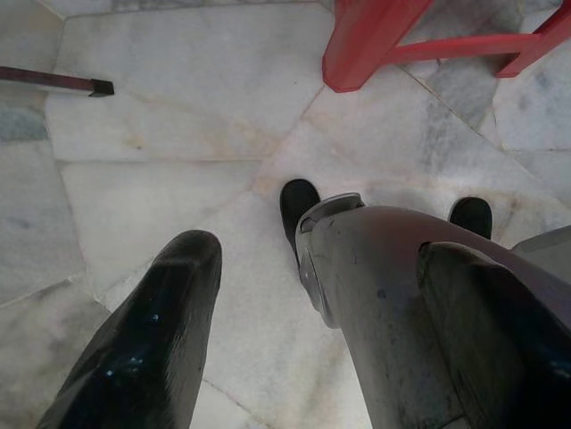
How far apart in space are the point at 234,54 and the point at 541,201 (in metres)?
0.590

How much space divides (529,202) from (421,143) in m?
0.220

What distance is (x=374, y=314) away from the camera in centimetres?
12.0

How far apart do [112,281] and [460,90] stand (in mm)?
680

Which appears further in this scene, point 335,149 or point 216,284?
point 335,149

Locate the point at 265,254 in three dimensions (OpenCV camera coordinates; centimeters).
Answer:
(-4.1, 6.9, 62.8)

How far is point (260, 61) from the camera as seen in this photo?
609 mm

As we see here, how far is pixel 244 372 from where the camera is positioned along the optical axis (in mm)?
638

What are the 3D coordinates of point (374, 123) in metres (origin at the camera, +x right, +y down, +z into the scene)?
(0.145, -0.154, 0.620)

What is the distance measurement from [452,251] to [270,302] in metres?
0.567

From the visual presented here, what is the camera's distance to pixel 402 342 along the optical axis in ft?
0.335

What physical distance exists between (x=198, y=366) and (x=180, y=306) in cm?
2.4

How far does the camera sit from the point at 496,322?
67mm

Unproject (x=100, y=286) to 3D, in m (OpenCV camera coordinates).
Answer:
(-0.325, 0.125, 0.624)

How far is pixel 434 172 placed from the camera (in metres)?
0.628

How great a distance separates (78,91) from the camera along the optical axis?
0.562 m

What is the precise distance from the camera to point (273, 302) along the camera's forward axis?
2.072 ft

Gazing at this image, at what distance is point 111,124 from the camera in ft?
1.999

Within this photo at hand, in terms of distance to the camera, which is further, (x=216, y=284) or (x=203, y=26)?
(x=203, y=26)

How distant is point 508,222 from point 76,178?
75.1cm
